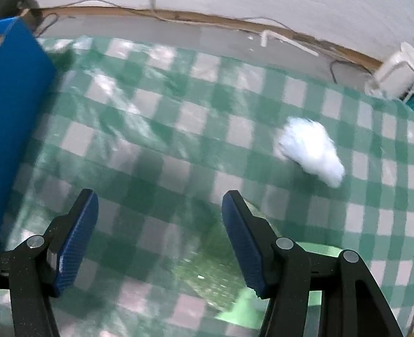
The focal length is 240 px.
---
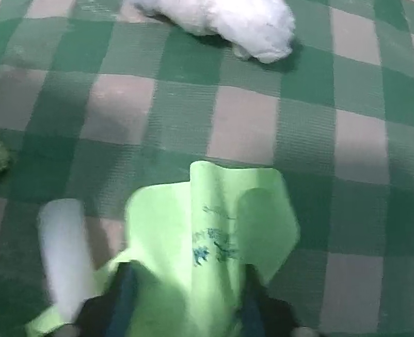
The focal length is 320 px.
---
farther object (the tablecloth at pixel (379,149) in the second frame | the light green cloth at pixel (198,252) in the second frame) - The tablecloth.
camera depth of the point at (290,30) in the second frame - 0.12 m.
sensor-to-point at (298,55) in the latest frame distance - 0.15 m.
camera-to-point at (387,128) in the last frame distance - 0.14 m.
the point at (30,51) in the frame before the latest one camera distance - 0.21 m.
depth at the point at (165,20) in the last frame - 0.15 m.
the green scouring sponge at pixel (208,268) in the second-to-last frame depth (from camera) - 0.25 m.
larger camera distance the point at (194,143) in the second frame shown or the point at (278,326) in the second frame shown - The point at (194,143) in the second frame shown.
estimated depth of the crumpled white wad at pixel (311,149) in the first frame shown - 0.25 m.
